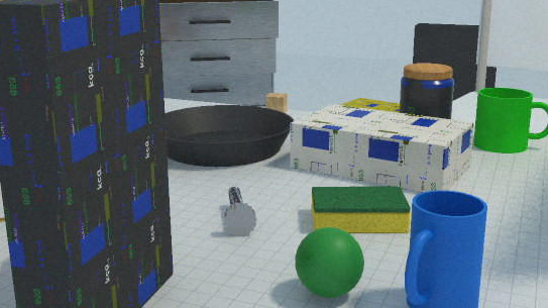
By what amount is the cube at pixel [277, 101] deeper than the bolt at pixel [239, 215] in inches? Reply in plain English.
Answer: Approximately 21.4 in.
Guess how far the sponge at pixel [360, 209] is from the lens. Use inches. Reply in plain English.
Answer: Depth: 31.0 in.
Could you work out the distance between the sponge at pixel [360, 209] and the bolt at pixel [239, 215] in inches? Reply in plain English.
Answer: About 5.6 in, straight-line.
Estimate the camera's range to point [364, 151]. Use inches. Reply in plain English.
Answer: It's about 37.5 in away.
Please determine how far apart the cube at pixel [277, 101] and point [467, 101] are. Use inches. Reply in plain English.
Answer: It's about 36.8 in.
How far is point [499, 110] beyond point [14, 103] as seen from the camera in inches? Reply in plain English.
Answer: The gap is 23.2 in.
How far is point [14, 103] from the ball at pixel [329, 262] in inches? Reply in plain English.
Answer: Around 12.1 in, point to point.
What distance separates the ball at pixel [329, 262] from the camera in inches? Reply in plain English.
Answer: 24.5 in or so.
